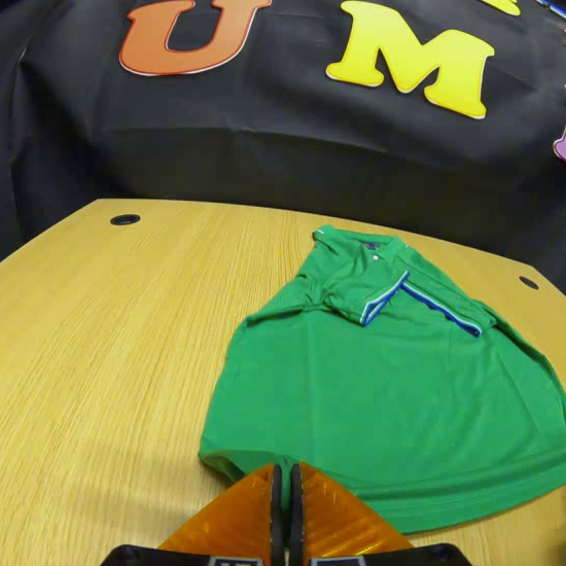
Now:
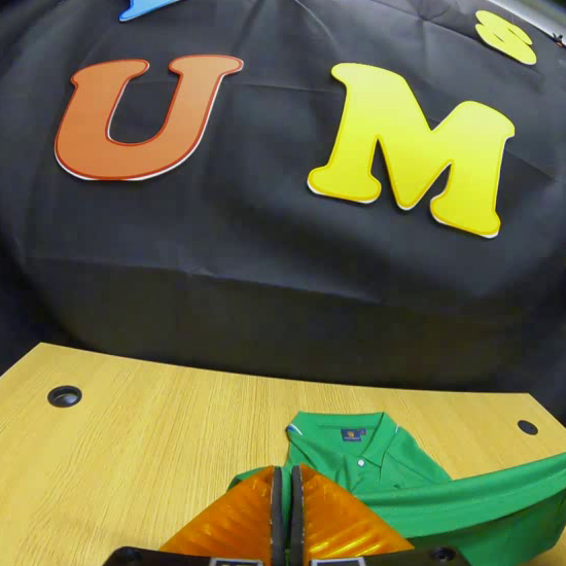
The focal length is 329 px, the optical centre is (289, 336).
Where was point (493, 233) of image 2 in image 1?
[480, 115]
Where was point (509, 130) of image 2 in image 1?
[489, 51]
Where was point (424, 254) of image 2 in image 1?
[422, 123]
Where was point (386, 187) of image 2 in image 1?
[387, 77]
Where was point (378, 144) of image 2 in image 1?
[379, 51]
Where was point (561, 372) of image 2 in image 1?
[561, 253]
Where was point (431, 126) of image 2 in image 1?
[422, 42]
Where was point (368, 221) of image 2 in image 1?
[375, 98]
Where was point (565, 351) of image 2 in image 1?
[558, 226]
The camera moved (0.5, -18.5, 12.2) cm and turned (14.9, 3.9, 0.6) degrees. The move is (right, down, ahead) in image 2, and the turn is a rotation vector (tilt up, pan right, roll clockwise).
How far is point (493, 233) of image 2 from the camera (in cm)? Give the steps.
Same point in image 1: (480, 115)
Lens distortion: too large to triangulate
Estimated depth ≈ 45.0 cm
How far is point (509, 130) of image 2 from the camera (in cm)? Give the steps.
Same point in image 1: (489, 51)
Lens distortion: too large to triangulate
Estimated depth ≈ 37.2 cm
